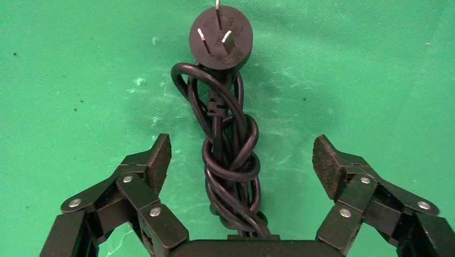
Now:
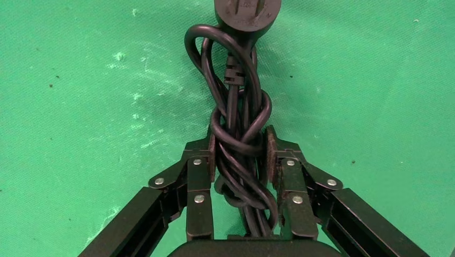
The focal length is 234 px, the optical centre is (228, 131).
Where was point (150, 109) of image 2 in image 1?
[168, 131]
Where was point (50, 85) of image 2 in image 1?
[75, 109]
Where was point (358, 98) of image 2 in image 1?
[370, 119]
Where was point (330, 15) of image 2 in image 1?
[342, 40]
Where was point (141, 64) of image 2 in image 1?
[160, 88]
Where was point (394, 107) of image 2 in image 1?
[406, 127]
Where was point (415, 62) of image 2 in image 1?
[427, 84]
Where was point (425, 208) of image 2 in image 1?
hidden
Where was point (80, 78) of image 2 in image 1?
[102, 102]
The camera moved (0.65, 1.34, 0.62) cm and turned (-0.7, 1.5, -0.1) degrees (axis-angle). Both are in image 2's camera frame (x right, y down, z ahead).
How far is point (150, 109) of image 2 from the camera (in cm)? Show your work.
In image 1: (168, 131)
Lens distortion: small
Corrected for the turn = (168, 131) rotated by (0.7, -1.5, 0.1) degrees = (161, 128)
Parallax in y = 128 - 109 = 19 px
Pixels from centre = 128 - 131 = -3 px
Depth = (focal length · move down - pixels from centre · move ahead) / parallax = (234 · 1.34 - (-3) · 0.62) / 19 = (313.56 - (-1.86)) / 19 = 315.42 / 19 = 16.6 cm
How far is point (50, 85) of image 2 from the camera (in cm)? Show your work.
In image 1: (75, 109)
Lens distortion: small
Corrected for the turn = (75, 109) rotated by (0.7, -1.5, 0.1) degrees = (66, 105)
Parallax in y = 105 - 85 = 20 px
Pixels from centre = 105 - 131 = -26 px
Depth = (focal length · move down - pixels from centre · move ahead) / parallax = (234 · 1.34 - (-26) · 0.62) / 20 = (313.56 - (-16.12)) / 20 = 329.68 / 20 = 16.5 cm
